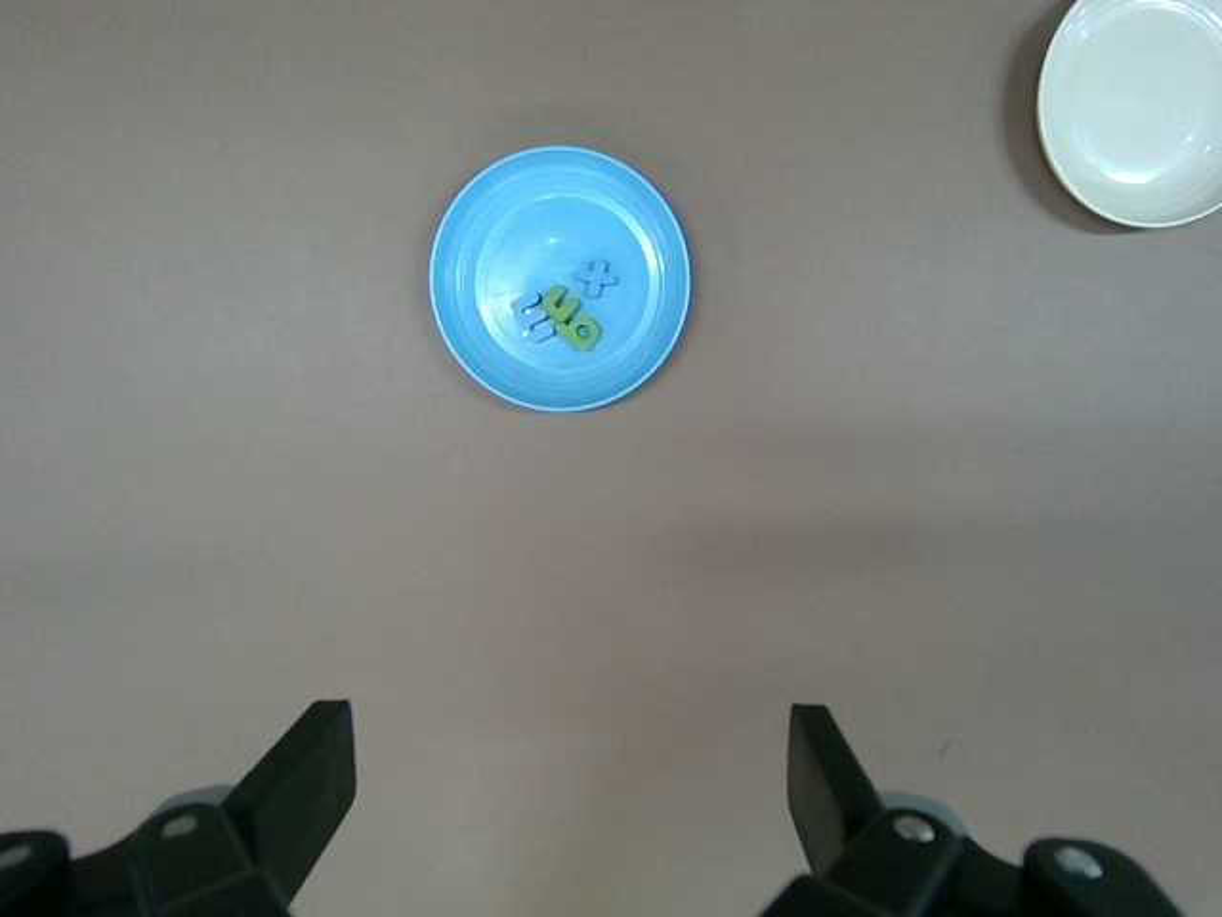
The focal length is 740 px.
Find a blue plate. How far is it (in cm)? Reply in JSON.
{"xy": [562, 272], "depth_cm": 58.4}
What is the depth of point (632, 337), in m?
0.589
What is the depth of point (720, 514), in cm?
61.8
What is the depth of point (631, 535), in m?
0.618
